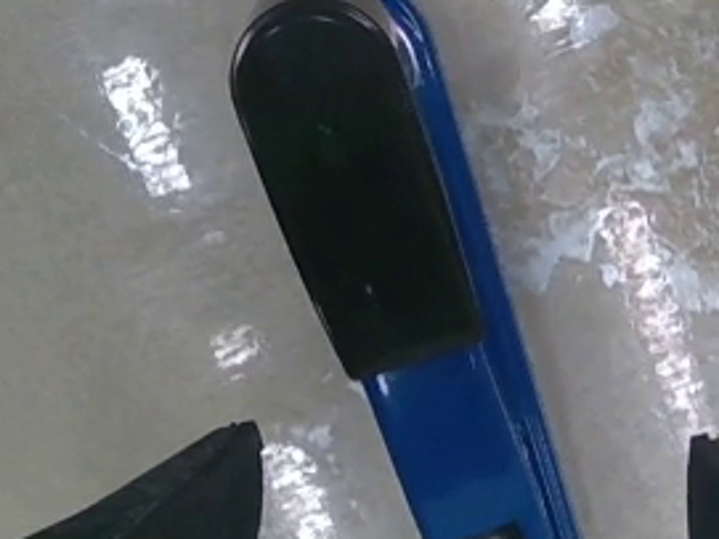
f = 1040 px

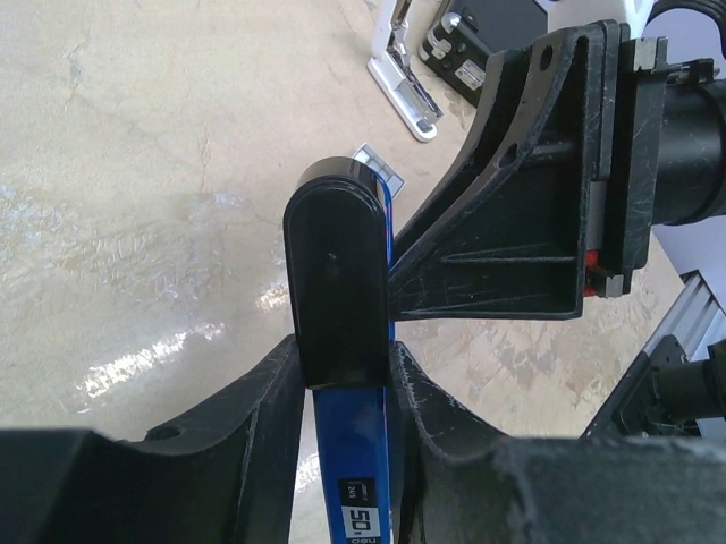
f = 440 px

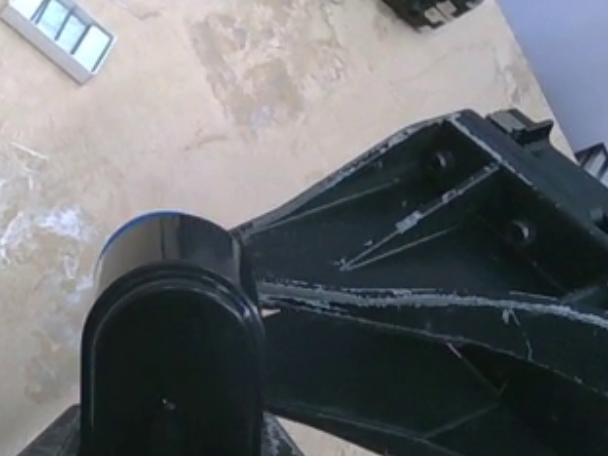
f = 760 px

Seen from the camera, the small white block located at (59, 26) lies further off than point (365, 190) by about 184 mm.
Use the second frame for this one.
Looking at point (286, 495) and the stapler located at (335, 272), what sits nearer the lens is point (286, 495).
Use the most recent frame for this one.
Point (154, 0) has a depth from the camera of 448 mm.
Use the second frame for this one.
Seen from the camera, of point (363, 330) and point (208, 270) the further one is point (208, 270).
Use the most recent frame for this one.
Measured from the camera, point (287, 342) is 207 mm away.
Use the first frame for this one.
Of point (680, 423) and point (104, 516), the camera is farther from point (680, 423).
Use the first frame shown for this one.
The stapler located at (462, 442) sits 190 mm from the camera.
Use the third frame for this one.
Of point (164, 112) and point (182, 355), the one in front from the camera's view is point (182, 355).
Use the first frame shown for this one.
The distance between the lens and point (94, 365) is 245 mm.
